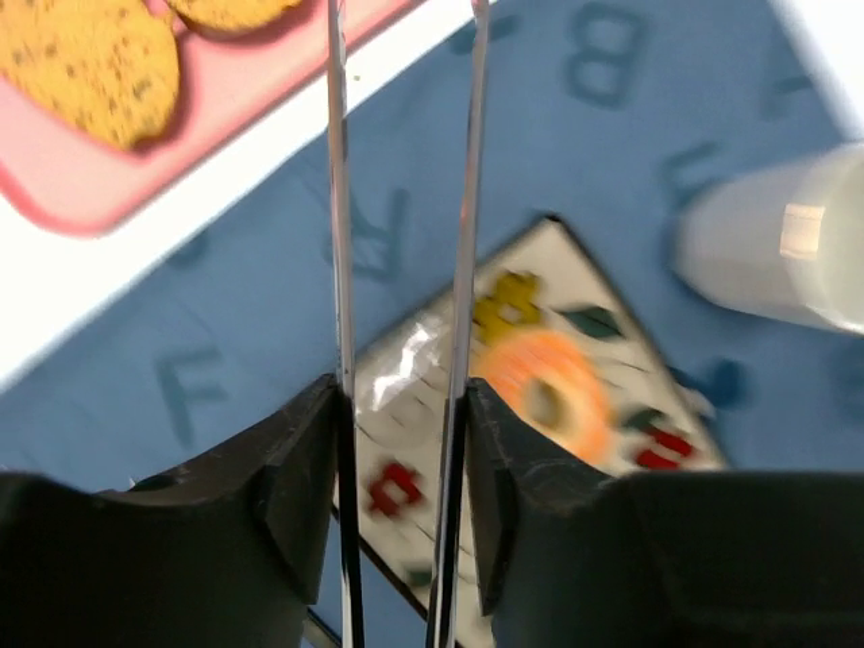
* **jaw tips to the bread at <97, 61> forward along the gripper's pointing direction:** 19 centimeters
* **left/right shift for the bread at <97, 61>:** left 16 centimeters
